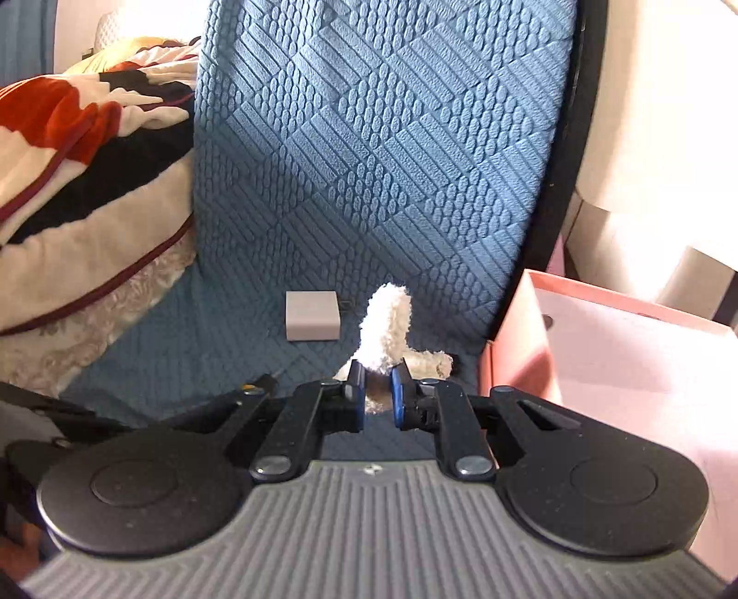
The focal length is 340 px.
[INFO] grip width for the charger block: 2.1 inches
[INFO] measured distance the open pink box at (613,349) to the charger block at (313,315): 12.1 inches
